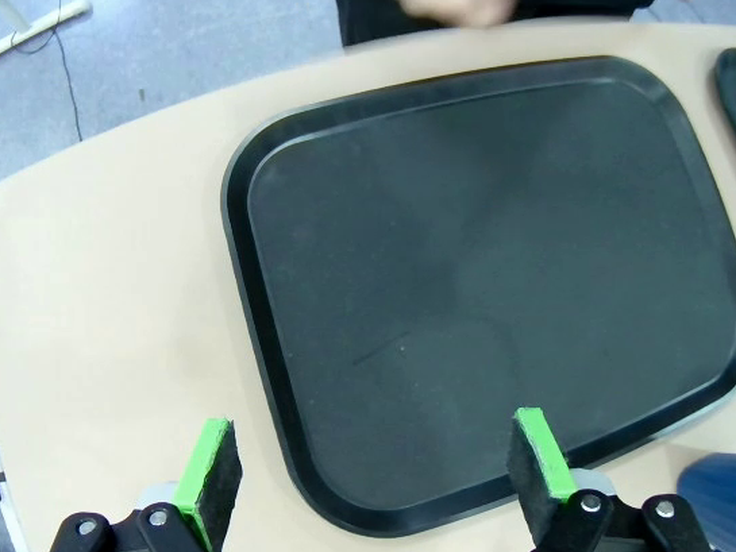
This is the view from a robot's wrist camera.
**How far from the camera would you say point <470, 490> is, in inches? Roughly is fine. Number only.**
10

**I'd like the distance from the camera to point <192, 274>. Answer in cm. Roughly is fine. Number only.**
29

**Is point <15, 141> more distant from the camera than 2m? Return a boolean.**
False

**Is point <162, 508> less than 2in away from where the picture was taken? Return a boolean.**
False

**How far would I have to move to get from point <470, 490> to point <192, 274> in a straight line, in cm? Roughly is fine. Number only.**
21

